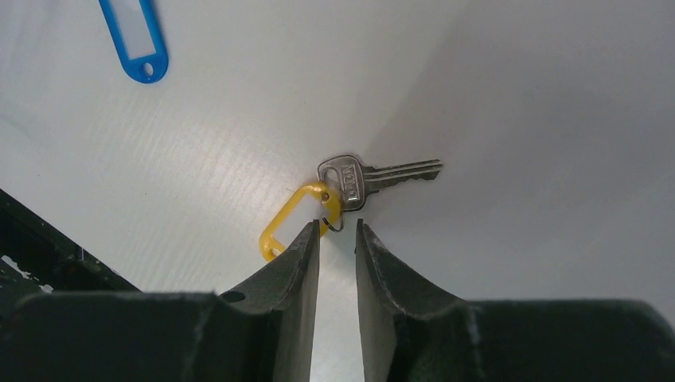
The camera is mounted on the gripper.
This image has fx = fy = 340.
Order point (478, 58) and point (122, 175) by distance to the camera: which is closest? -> Point (478, 58).
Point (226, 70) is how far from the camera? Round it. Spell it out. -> Six inches.
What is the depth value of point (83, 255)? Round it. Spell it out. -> Eight inches.
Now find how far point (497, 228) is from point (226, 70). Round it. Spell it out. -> Five inches.
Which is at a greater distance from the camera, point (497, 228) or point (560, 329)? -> Point (497, 228).
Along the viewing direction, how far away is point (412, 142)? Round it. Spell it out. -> Six inches.
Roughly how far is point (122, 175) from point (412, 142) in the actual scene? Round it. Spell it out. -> Six inches.
